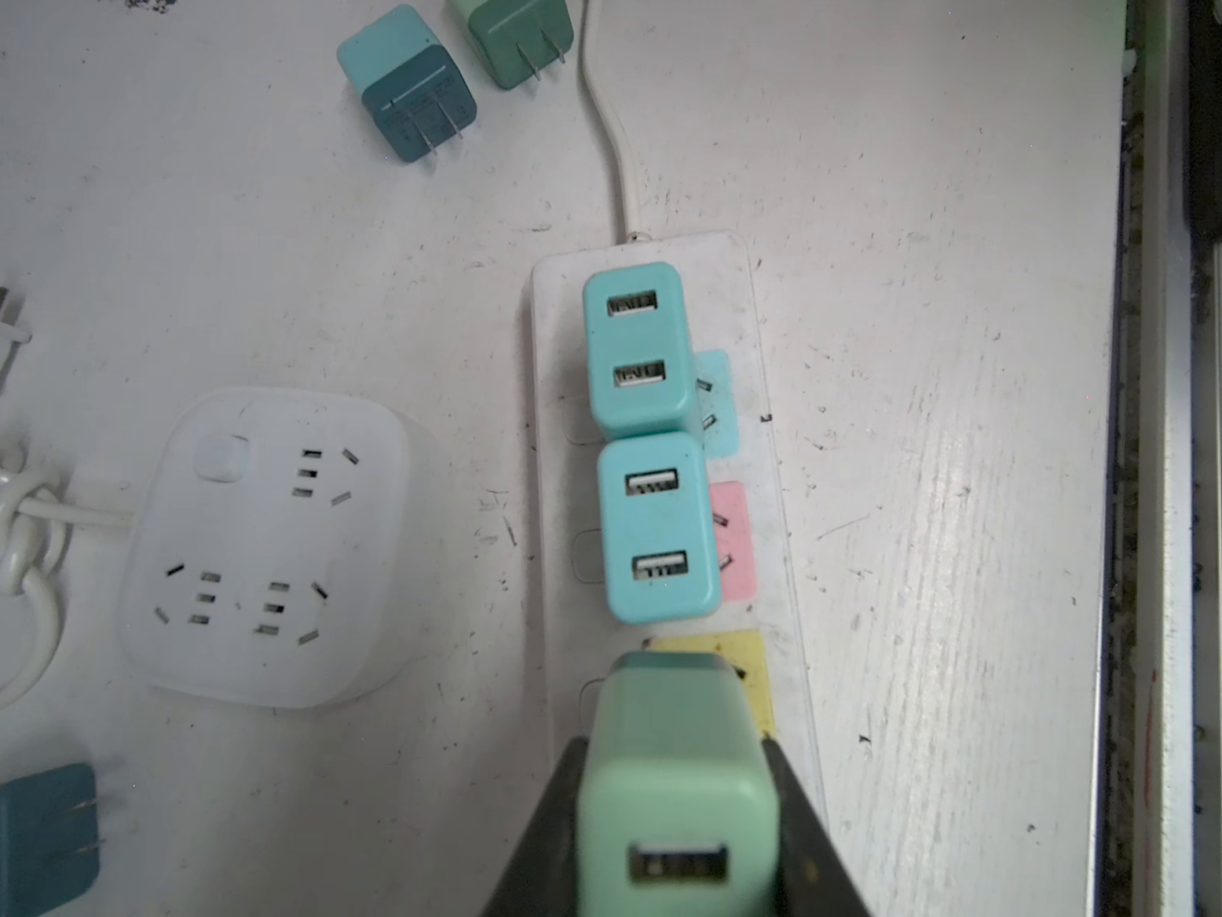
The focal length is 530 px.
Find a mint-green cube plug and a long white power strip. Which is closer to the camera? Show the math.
Mint-green cube plug: pixel (672, 815), depth: about 6.5 cm
Long white power strip: pixel (558, 328), depth: about 18.3 cm
Depths: 6.5 < 18.3
Answer: mint-green cube plug
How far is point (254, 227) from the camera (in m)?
0.24
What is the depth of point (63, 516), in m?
0.20
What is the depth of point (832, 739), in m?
0.18
